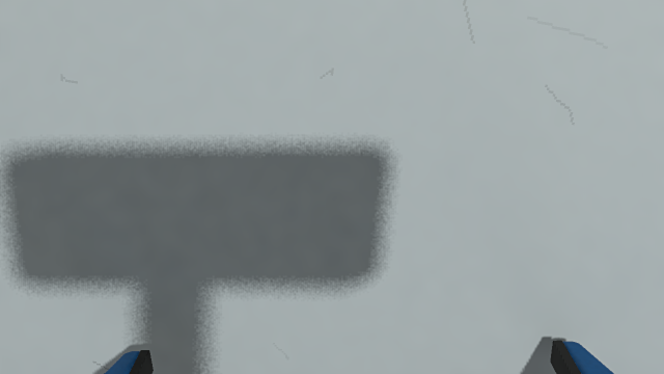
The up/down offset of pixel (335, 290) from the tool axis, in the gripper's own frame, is 1.4 cm up.
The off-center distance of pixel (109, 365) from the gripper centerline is 5.8 cm to the left.
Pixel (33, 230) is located 7.5 cm from the end effector's fingertips.
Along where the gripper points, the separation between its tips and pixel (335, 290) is 0.5 cm.
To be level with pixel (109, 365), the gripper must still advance 0.7 cm.
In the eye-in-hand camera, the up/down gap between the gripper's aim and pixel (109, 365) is 0.9 cm down.
